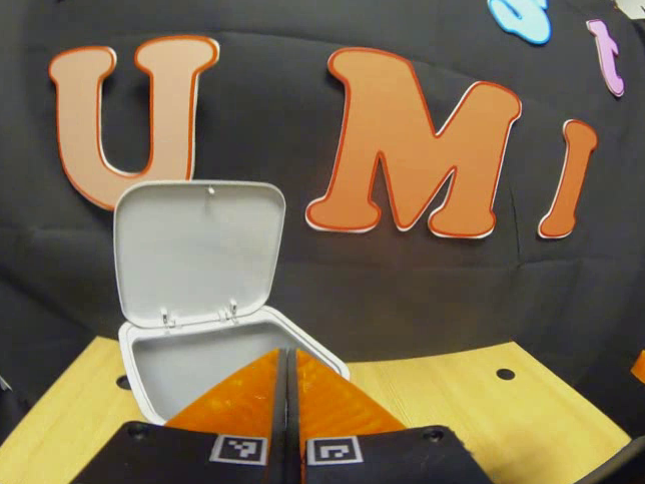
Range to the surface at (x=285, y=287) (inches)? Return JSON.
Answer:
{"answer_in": 24}
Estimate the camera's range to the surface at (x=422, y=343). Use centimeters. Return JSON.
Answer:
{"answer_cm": 76}
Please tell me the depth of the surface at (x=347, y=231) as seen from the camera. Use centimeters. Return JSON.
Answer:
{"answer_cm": 56}
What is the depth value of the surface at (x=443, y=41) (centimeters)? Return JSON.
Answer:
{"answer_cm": 43}
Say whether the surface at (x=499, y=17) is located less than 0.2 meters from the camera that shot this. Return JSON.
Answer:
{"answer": false}
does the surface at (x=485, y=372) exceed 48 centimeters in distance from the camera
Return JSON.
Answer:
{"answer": true}
